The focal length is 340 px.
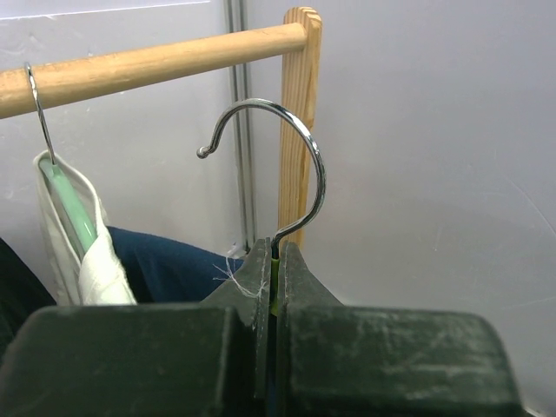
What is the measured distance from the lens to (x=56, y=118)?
0.462m

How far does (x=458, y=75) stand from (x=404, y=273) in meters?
0.374

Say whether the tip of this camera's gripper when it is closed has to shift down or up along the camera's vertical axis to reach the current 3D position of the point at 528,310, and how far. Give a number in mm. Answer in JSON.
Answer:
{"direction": "down", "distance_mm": 146}

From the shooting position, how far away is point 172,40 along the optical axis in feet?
1.810

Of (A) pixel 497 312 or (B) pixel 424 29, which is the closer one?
(B) pixel 424 29

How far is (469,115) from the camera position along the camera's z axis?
1.547 ft

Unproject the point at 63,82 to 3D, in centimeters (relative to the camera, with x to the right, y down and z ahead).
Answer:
(-14.7, -8.8, 23.1)

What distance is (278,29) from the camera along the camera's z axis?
13.73 inches

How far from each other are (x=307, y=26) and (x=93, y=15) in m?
0.300

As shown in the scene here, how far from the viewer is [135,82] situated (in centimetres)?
26.6

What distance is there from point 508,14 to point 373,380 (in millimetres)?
515

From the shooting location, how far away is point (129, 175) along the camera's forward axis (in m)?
0.583

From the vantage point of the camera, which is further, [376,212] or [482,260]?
[376,212]

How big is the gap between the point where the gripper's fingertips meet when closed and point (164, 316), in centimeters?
11.6

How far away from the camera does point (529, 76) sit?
0.412 metres

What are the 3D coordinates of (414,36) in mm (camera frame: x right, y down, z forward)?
(190, -240, 468)

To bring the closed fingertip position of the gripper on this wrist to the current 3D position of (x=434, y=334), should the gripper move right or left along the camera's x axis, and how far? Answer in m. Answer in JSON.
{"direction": "right", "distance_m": 0.018}

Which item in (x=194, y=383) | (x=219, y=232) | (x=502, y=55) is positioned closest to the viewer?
(x=194, y=383)

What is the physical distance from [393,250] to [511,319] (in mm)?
223

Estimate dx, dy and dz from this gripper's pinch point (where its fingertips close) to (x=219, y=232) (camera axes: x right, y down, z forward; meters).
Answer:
(-0.142, 0.037, 0.690)

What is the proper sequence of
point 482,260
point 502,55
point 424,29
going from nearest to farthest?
1. point 502,55
2. point 424,29
3. point 482,260

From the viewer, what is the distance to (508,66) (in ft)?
1.377

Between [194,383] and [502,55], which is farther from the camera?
[502,55]

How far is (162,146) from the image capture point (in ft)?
2.021

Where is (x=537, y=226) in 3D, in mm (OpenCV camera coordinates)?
(372, 23, 483)

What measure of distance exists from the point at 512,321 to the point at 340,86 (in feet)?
1.625

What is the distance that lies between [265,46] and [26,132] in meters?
0.339
